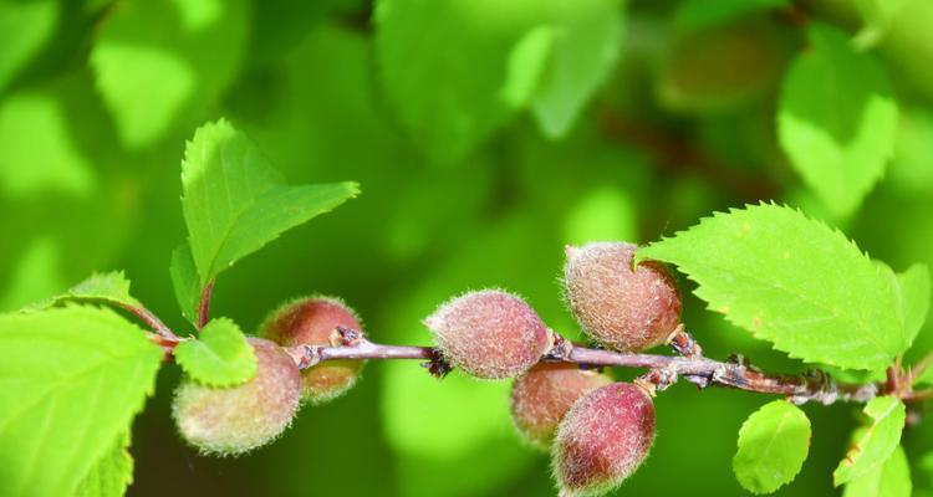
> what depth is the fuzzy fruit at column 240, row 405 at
Approximately 0.18 m.
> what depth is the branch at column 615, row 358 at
Approximately 0.19 m.
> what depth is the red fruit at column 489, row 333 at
Approximately 0.18 m.
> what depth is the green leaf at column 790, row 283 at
Approximately 0.19 m.
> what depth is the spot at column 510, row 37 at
Approximately 0.25 m.
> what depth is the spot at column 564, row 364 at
Approximately 0.20 m.
